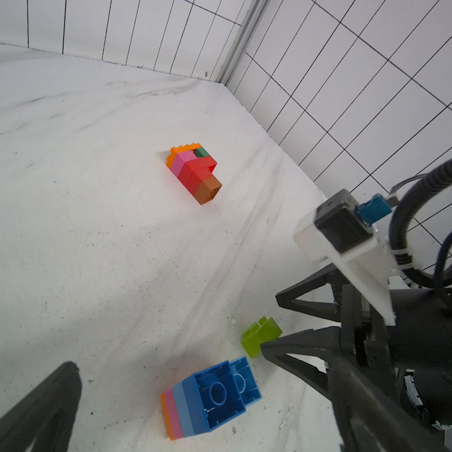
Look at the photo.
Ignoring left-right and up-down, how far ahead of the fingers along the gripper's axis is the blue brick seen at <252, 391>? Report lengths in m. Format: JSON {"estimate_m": 0.063}
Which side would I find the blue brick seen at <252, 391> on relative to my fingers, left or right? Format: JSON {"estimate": "right"}
